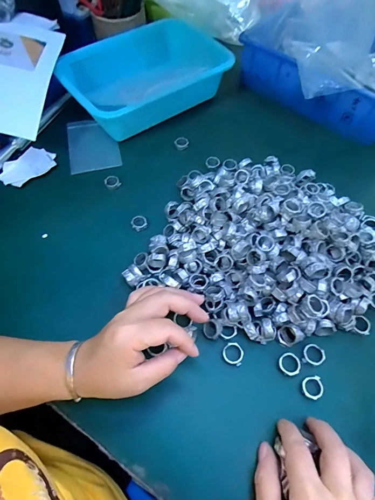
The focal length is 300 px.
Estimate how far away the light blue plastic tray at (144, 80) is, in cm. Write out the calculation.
Endpoints: (80, 104), (214, 39)
Physical size ≈ 25.8 cm
Size in pixels = √((214 − 80)² + (104 − 39)²) = 149 px
Distance = focal length × physical size / size in pixels = 300 × 25.8 / 149 = 51.9 cm
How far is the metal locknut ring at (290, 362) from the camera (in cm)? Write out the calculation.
Endpoints: (289, 352), (289, 376)
Physical size ≈ 2.6 cm
Size in pixels = 376 − 352 = 24 px
Distance = focal length × physical size / size in pixels = 300 × 2.6 / 24 = 32.5 cm
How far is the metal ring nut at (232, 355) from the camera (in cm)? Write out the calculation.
Endpoints: (232, 342), (232, 365)
Physical size ≈ 2.6 cm
Size in pixels = 365 − 342 = 23 px
Distance = focal length × physical size / size in pixels = 300 × 2.6 / 23 = 33.9 cm
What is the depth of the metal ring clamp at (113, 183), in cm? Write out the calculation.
Endpoints: (104, 182), (121, 182)
Physical size ≈ 2.5 cm
Size in pixels = 121 − 104 = 17 px
Distance = focal length × physical size / size in pixels = 300 × 2.5 / 17 = 44.1 cm
